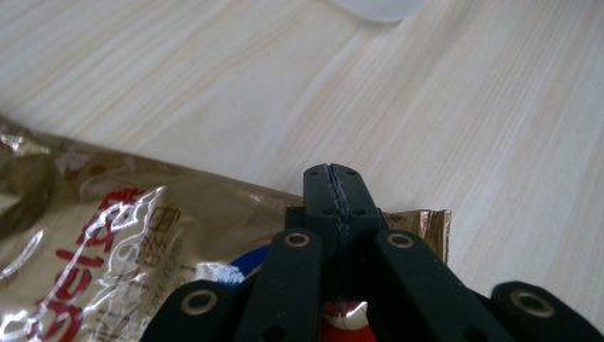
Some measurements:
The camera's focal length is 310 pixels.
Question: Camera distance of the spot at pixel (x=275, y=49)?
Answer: 148 millimetres.

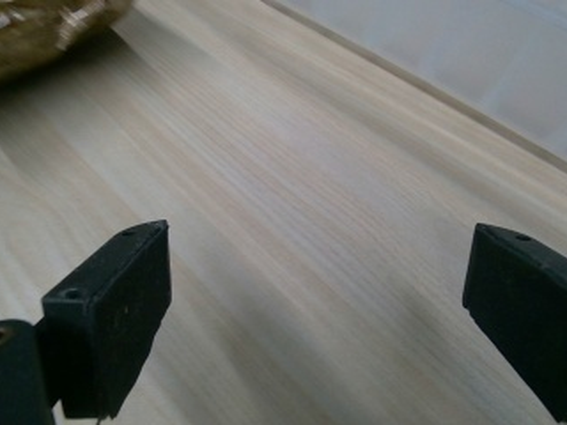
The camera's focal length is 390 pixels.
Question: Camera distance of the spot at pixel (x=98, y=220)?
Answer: 137 millimetres.

